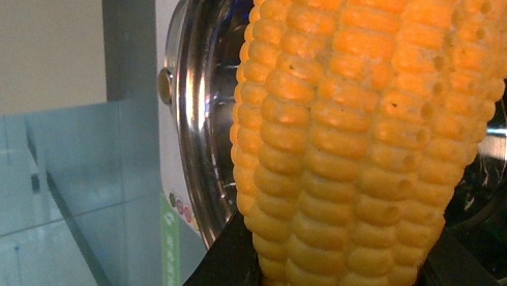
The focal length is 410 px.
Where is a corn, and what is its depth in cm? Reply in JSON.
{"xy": [395, 76], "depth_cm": 6.2}
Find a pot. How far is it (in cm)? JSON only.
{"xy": [196, 76], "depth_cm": 29.4}
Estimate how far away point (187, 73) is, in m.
0.294
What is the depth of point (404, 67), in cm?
6.2
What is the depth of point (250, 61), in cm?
7.3
